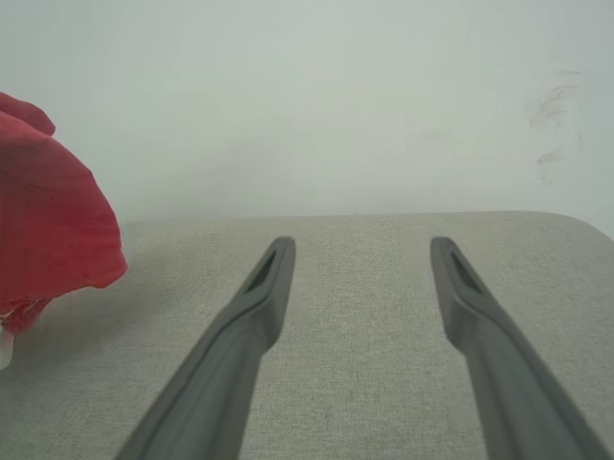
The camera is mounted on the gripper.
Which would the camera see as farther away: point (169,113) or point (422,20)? point (169,113)
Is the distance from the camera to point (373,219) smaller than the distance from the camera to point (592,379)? no
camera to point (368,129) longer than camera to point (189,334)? yes
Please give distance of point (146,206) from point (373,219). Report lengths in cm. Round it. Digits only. 47
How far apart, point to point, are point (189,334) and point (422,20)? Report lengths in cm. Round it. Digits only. 52
